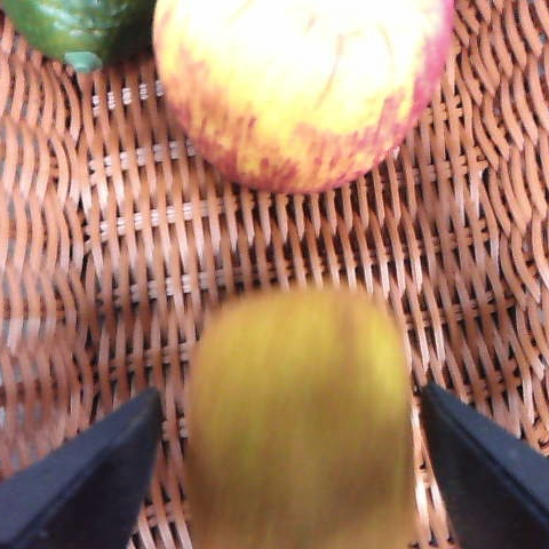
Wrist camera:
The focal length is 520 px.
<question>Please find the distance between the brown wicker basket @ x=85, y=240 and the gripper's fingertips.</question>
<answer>It measures 0.087 metres.</answer>
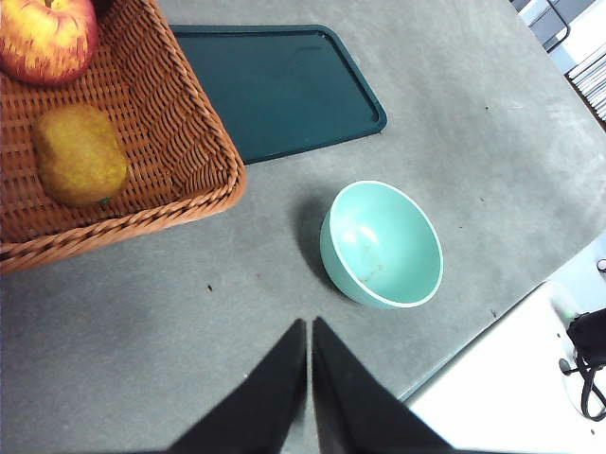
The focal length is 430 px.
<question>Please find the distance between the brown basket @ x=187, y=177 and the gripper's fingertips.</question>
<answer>It measures 0.252 metres.</answer>
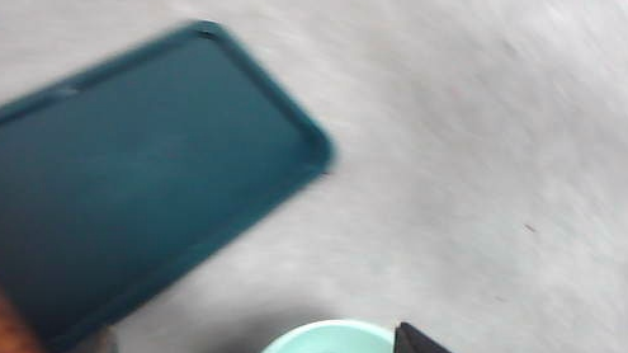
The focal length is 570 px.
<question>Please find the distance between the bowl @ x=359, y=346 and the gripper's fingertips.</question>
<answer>It measures 0.225 metres.</answer>
